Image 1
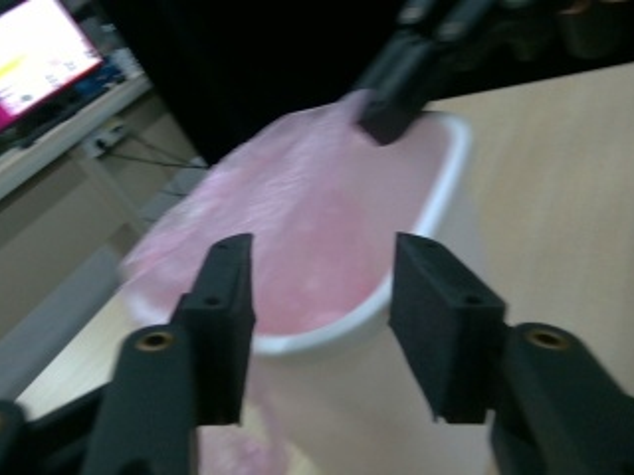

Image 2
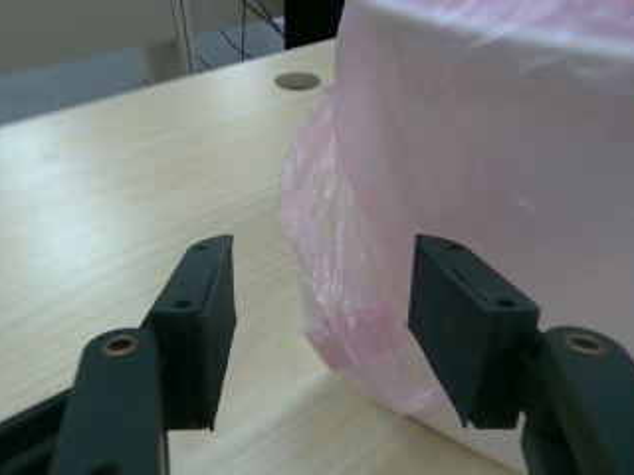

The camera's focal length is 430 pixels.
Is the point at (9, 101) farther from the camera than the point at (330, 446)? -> Yes
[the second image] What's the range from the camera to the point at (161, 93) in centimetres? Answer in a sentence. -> The distance between the lens and the point at (161, 93) is 42 cm.
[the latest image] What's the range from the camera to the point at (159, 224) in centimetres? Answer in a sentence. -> The distance between the lens and the point at (159, 224) is 27 cm.
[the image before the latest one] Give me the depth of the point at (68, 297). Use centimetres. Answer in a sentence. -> As far as I can tell, the point at (68, 297) is 215 cm from the camera.
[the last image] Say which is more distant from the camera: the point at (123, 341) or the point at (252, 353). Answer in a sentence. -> Comparing the point at (123, 341) with the point at (252, 353), the object at greater depth is the point at (252, 353).
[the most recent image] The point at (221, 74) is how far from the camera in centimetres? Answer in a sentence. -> The distance from the camera to the point at (221, 74) is 47 cm.
